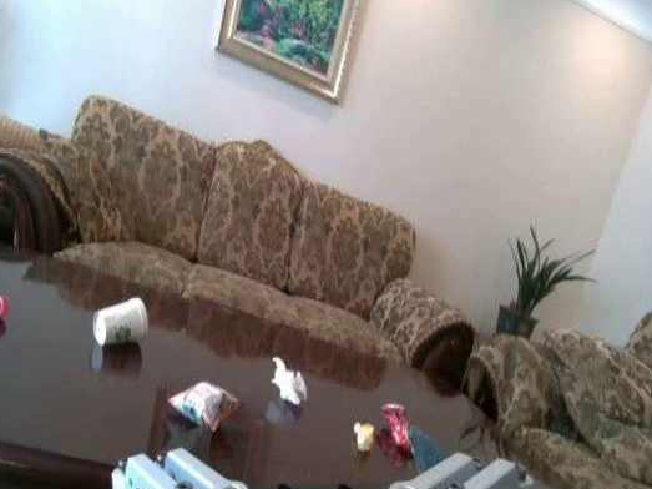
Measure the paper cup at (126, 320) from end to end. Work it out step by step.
Physical size ≈ 11.3 cm
Opposite edges: (93, 325), (147, 318)
Size in pixels = √((147 - 93)² + (325 - 318)²) = 54 px
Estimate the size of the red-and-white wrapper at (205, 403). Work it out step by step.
Physical size ≈ 8.4 cm
Opposite edges: (187, 389), (225, 418)
Size in pixels = √((225 - 187)² + (418 - 389)²) = 48 px
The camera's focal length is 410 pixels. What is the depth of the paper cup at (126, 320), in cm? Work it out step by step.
Distance = focal length · physical size / size in pixels = 410 · 11.3 / 54 = 85.8 cm
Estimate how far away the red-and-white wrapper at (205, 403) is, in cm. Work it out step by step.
Distance = focal length · physical size / size in pixels = 410 · 8.4 / 48 = 71.8 cm
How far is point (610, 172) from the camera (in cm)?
301.1
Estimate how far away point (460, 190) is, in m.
2.86
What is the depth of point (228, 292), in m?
1.86
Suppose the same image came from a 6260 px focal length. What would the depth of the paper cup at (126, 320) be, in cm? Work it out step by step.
Distance = focal length · physical size / size in pixels = 6260 · 11.3 / 54 = 1310.0 cm
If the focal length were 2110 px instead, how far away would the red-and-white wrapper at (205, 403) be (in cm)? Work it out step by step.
Distance = focal length · physical size / size in pixels = 2110 · 8.4 / 48 = 369.2 cm
